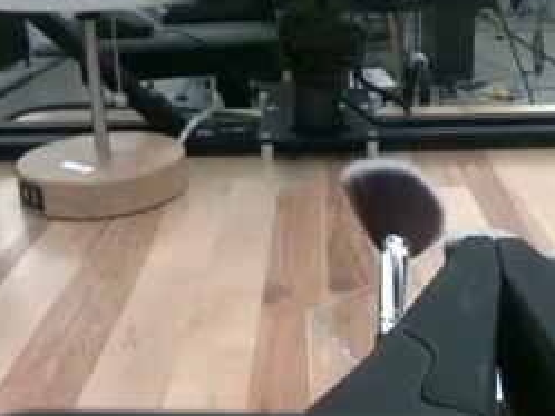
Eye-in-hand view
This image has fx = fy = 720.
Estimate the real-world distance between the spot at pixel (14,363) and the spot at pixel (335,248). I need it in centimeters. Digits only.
22.3
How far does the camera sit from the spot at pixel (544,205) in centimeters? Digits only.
60.8
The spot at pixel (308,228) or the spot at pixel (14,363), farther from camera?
spot at pixel (308,228)
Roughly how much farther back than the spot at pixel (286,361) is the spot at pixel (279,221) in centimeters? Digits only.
18.1
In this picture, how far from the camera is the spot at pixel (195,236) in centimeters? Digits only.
59.4
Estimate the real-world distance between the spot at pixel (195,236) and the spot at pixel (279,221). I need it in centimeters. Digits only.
6.8
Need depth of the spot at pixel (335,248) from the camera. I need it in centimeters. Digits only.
55.7
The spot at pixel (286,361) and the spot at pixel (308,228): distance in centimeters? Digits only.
17.9
